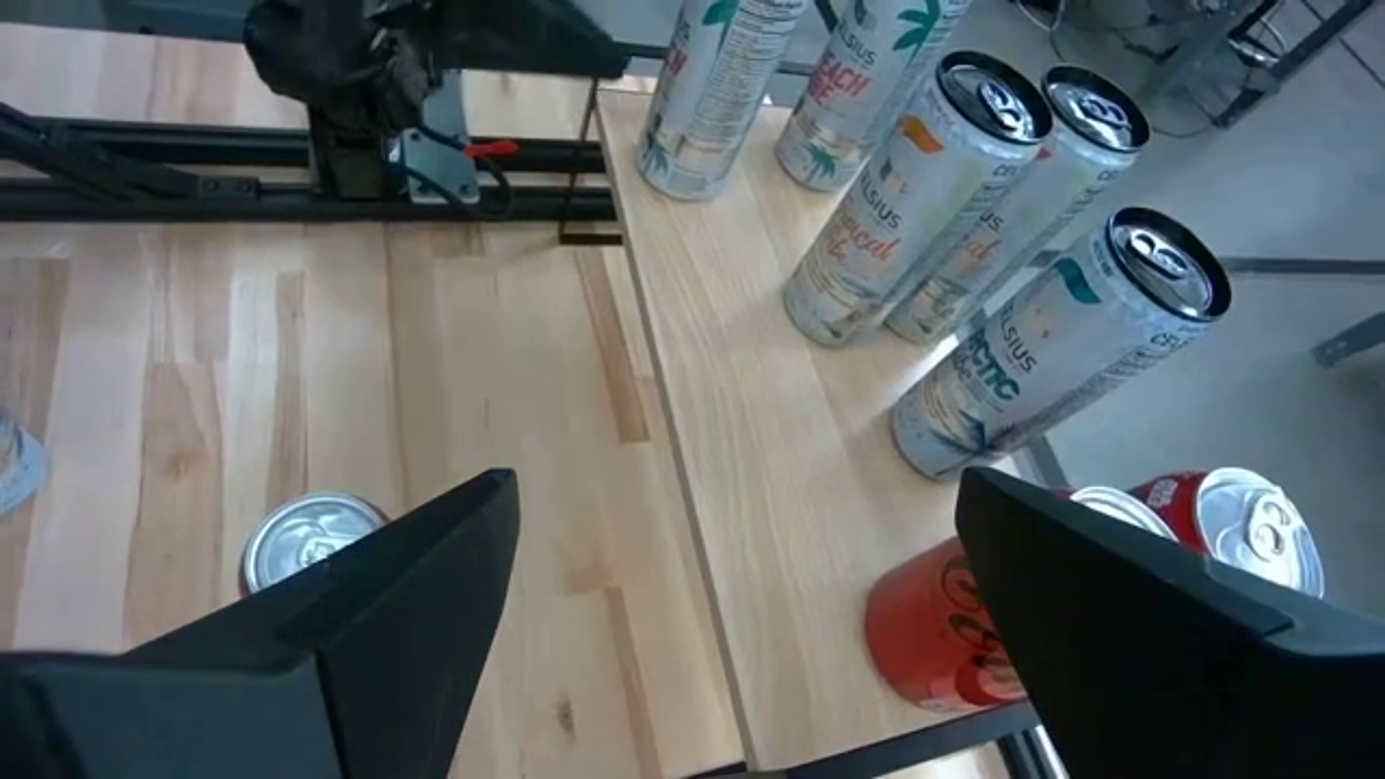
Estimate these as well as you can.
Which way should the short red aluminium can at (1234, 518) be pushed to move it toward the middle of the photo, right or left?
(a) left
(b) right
a
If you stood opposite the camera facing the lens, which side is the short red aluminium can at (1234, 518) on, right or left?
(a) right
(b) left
b
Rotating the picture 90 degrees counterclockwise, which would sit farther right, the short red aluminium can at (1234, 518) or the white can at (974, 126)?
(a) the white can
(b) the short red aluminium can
b
